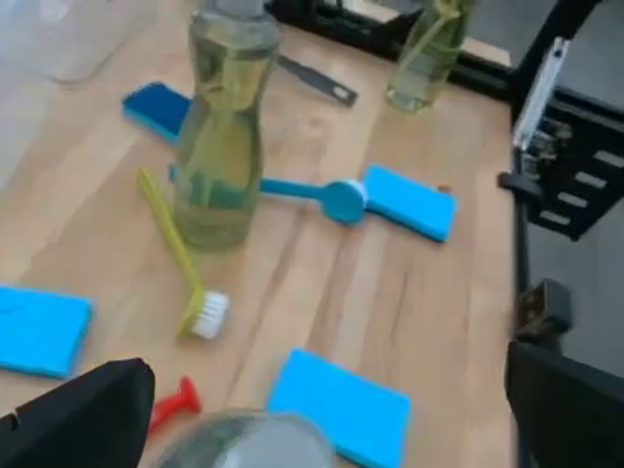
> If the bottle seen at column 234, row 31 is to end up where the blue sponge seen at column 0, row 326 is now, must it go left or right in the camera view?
Left
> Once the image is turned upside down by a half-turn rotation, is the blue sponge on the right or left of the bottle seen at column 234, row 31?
Right
